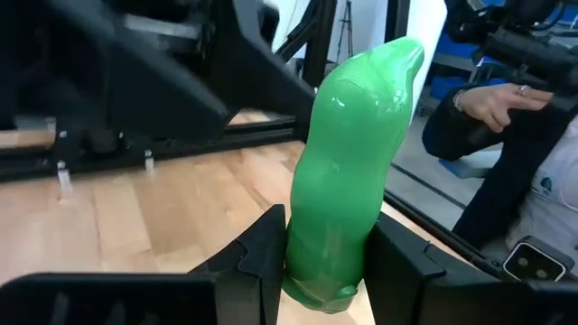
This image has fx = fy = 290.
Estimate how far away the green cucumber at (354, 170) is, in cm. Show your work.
Physical span ≈ 2.5 cm
Endpoints: (301, 156), (386, 179)
Span in pixels = sqrt((386 - 301)^2 + (179 - 156)^2) = 88 px
Depth = focal length * physical span / span in pixels = 290 * 2.5 / 88 = 8.2 cm
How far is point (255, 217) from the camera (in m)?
0.377
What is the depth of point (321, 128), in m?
0.080
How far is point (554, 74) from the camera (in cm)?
34.7
